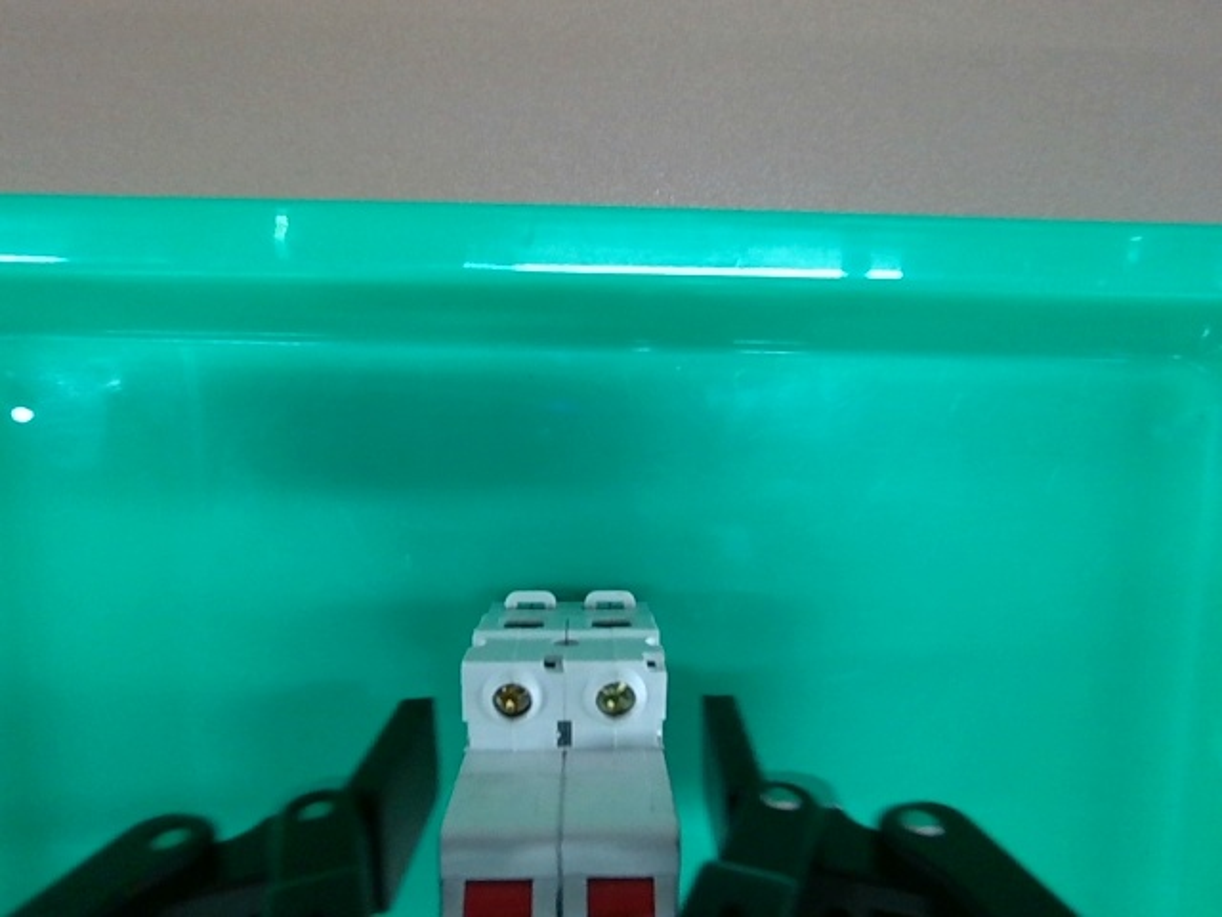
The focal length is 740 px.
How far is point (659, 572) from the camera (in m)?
0.17
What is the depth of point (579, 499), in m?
0.17
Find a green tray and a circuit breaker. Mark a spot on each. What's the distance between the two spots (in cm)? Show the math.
Green tray: at (611, 268), depth ~ 13.5 cm
Circuit breaker: at (568, 698), depth ~ 13.1 cm
Difference across the image ~ 7.8 cm
Depth difference = 13.5 - 13.1 = 0.4 cm
Total distance = sqrt(difference across the image**2 + depth difference**2) = sqrt(7.8**2 + 0.4**2) = 7.8 cm
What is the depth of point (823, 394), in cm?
16.4
